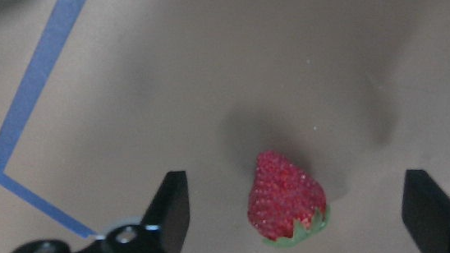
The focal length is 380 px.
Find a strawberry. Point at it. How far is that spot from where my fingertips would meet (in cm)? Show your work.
Where the fingertips would meet: pixel (294, 183), depth ≈ 15.9 cm
Strawberry: pixel (288, 210), depth ≈ 14.2 cm
Forward = object depth − fingertip depth = 14.2 − 15.9 = -1.7 cm
Right of the fingertips ≈ -0.3 cm
Down from the fingertips ≈ 0.6 cm
Straight-line distance = √(forward² + right² + down²) = √((-1.7)² + (-0.3)² + 0.6²) = 1.8 cm
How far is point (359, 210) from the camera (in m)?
0.169
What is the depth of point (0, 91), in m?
0.174
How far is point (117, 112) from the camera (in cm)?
16.8
